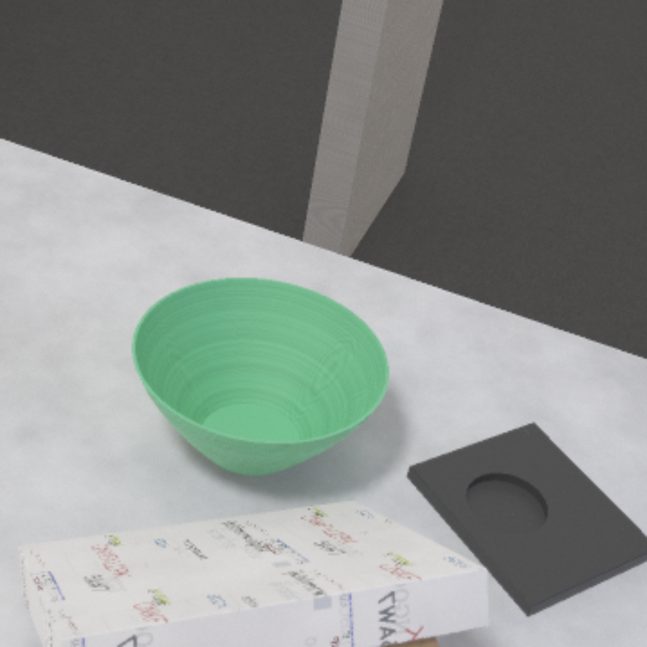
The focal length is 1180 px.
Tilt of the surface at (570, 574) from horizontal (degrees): 0
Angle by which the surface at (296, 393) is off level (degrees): 53
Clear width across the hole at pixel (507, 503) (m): 0.044
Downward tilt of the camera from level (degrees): 37
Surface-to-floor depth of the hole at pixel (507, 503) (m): 0.006
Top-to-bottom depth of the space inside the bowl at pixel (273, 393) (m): 0.058
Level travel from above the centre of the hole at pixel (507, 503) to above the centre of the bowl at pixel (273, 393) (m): 0.140
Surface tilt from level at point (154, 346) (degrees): 62
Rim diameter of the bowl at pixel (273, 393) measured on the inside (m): 0.126
